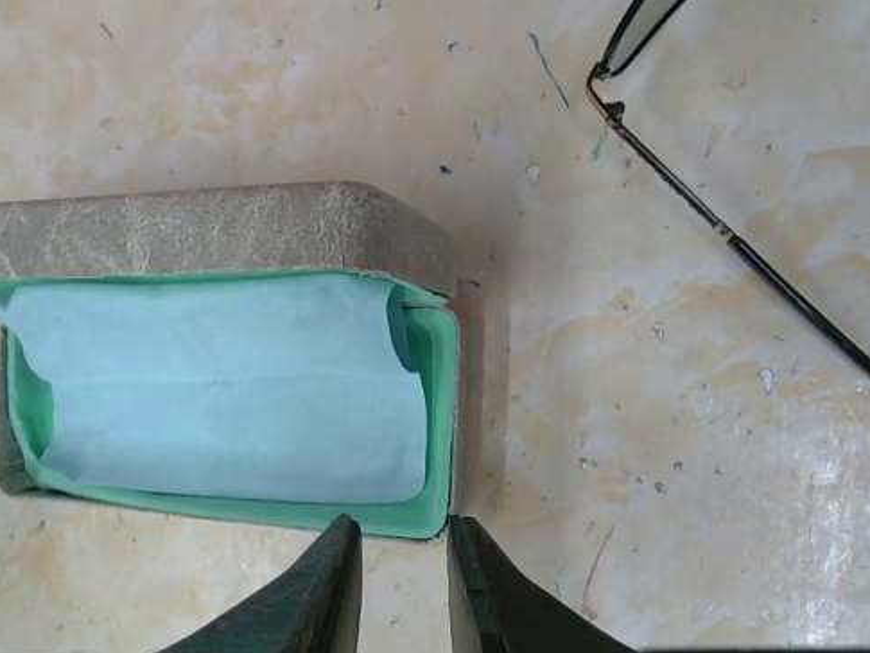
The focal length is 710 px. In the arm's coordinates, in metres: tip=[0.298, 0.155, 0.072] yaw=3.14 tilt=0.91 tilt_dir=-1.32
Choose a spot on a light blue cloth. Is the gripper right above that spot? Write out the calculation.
Light blue cloth: pixel (248, 390)
Spot straight below the gripper: (473, 501)
Offset right in the picture: about -0.071 m
Offset up in the picture: about 0.033 m
Picture right, in the arm's axes = (cos(yaw), sin(yaw)) = (cos(3.14), sin(3.14)) = (-1.000, 0.002)
Picture up, in the arm's axes = (-sin(yaw), cos(yaw)) = (-0.002, -1.000)
Move = offset right * picture right + offset up * picture up = -0.071 * (-1.000, 0.002) + 0.033 * (-0.002, -1.000) = (0.071, -0.033) m
Target = tip + move = (0.298, 0.155) + (0.071, -0.033) = (0.369, 0.122) m
Length of the move = sqrt(0.071^2 + (-0.033)^2) = 0.078 m
Lined up (within 0.02 m)? 0.078 >= 0.02, so no
